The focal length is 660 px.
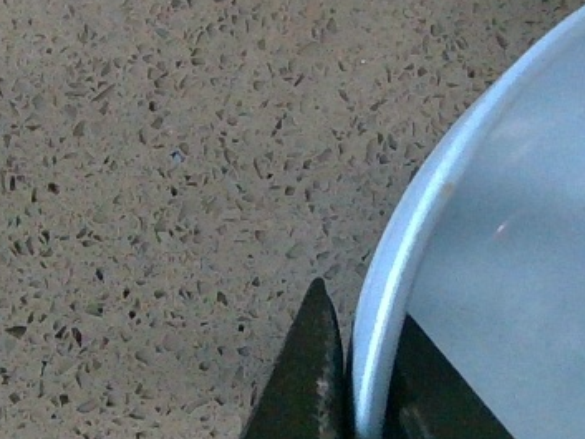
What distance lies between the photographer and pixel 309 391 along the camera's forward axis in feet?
0.244

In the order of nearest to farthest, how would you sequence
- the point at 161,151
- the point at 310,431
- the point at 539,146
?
the point at 310,431
the point at 539,146
the point at 161,151

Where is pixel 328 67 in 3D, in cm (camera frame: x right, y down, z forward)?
(0.8, -3.4, 14.4)

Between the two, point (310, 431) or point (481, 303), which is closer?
point (310, 431)

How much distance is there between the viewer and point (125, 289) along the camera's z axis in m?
0.133

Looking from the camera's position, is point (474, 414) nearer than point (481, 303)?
Yes

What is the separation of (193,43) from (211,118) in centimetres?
1.7

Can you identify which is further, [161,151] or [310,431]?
[161,151]

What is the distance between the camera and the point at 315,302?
9.3 cm

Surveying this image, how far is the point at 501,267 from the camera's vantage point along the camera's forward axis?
12.5 cm

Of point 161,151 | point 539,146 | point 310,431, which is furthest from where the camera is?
point 161,151

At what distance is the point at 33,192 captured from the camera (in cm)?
13.1

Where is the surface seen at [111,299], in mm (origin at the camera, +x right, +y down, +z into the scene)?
(-36, 16, 132)

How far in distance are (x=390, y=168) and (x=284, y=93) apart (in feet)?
0.092

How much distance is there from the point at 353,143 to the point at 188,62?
0.040m

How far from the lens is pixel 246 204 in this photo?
0.453 ft

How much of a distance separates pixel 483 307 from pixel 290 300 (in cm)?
3.8

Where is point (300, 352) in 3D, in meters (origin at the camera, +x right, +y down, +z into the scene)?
(0.001, 0.016, 0.081)

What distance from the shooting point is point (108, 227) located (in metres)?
0.133

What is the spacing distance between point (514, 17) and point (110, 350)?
11.6cm

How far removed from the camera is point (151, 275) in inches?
5.27

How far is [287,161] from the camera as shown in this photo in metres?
0.140
